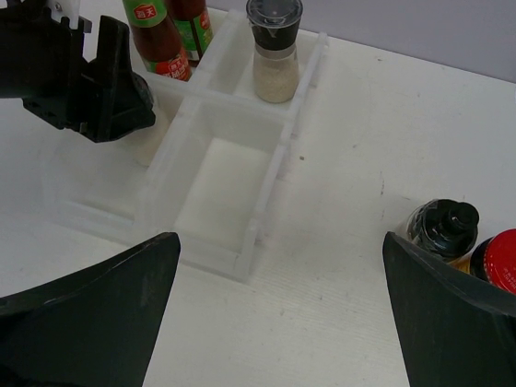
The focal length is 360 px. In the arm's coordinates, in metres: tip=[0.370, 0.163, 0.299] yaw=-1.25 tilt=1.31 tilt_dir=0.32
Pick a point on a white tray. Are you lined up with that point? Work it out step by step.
White tray: pixel (226, 180)
Going straight down, the gripper lands at: (286, 319)
Offset right in the image ≈ -0.080 m
Offset up in the image ≈ 0.170 m
Image right, in the arm's axes = (cos(yaw), sin(yaw)) = (cos(-1.25), sin(-1.25)) = (0.315, -0.949)
Image up, in the arm's axes = (-sin(yaw), cos(yaw)) = (0.949, 0.315)
Move = offset right · image right + offset up · image up = -0.080 · (0.315, -0.949) + 0.170 · (0.949, 0.315) = (0.136, 0.129) m
Target = tip + move = (0.370, 0.163) + (0.136, 0.129) = (0.506, 0.292) m
Distance to move = √(0.136² + 0.129²) = 0.187 m
Lined up (within 0.02 m)? 0.187 ≥ 0.02, so no
